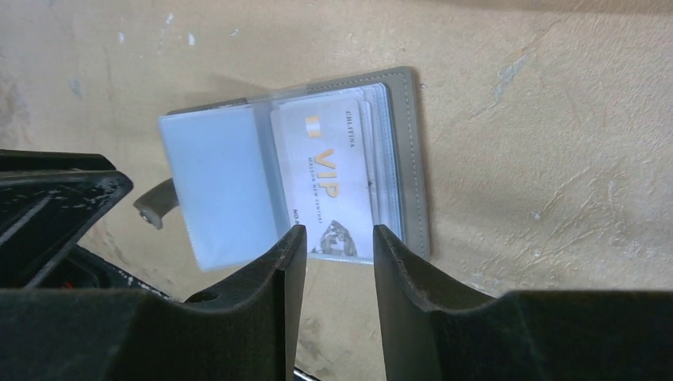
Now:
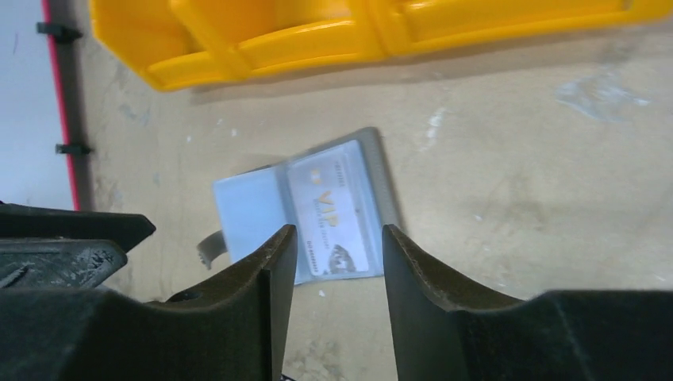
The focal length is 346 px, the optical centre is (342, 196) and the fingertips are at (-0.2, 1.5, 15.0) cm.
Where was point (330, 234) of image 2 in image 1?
[327, 206]
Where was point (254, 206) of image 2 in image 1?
[221, 155]
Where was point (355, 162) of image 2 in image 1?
[377, 116]
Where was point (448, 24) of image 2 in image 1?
out of view
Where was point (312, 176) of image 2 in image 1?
[308, 125]
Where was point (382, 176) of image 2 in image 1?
[413, 141]
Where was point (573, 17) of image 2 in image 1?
out of view
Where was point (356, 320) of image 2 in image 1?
[346, 303]
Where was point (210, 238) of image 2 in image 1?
[158, 189]
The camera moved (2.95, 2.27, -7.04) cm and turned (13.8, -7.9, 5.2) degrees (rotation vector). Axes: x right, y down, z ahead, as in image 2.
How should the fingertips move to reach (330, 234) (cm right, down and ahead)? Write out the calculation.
Same point in image 1: (327, 206)
Lens distortion: small
Without the rotation = (327, 206) rotated by (-13.8, 7.9, -5.2) degrees = (380, 291)
Disparity in y = 291 − 234 = 57 px
Pixels from centre = 291 − 196 = 95 px
Depth = (focal length × move down − pixels from centre × move ahead) ÷ disparity = (346 × 2.27 − 95 × (-7.04)) ÷ 57 = (785.42 − (-668.8)) ÷ 57 = 1454.22 ÷ 57 = 25.5 cm
Right of the camera = (x − centre x) × depth ÷ focal length = (330 − 342) × 25.5 ÷ 346 = -0.9 cm
Down from the camera = (y − centre y) × depth ÷ focal length = (234 − 196) × 25.5 ÷ 346 = 2.8 cm
From the fingertips = (right, down, depth) − fingertips = (-0.9, 2.8, 25.5) − (-0.2, 1.5, 15.0) = (-0.7, 1.3, 10.5) cm
Is that point where the fingertips would close? no
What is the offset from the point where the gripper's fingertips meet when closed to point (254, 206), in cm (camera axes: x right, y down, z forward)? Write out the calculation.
Same point in image 1: (221, 155)
Lens distortion: small
Without the rotation = (221, 155) rotated by (-13.8, 7.9, -5.2) degrees = (273, 247)
Disparity in y = 247 − 206 = 41 px
Pixels from centre = 247 − 196 = 51 px
Depth = (focal length × move down − pixels from centre × move ahead) ÷ disparity = (346 × 2.27 − 51 × (-7.04)) ÷ 41 = (785.42 − (-359.04)) ÷ 41 = 1144.46 ÷ 41 = 27.9 cm
Right of the camera = (x − centre x) × depth ÷ focal length = (254 − 342) × 27.9 ÷ 346 = -7.1 cm
Down from the camera = (y − centre y) × depth ÷ focal length = (206 − 196) × 27.9 ÷ 346 = 0.8 cm
From the fingertips = (right, down, depth) − fingertips = (-7.1, 0.8, 27.9) − (-0.2, 1.5, 15.0) = (-6.9, -0.7, 12.9) cm
Is that point where the fingertips would close? no
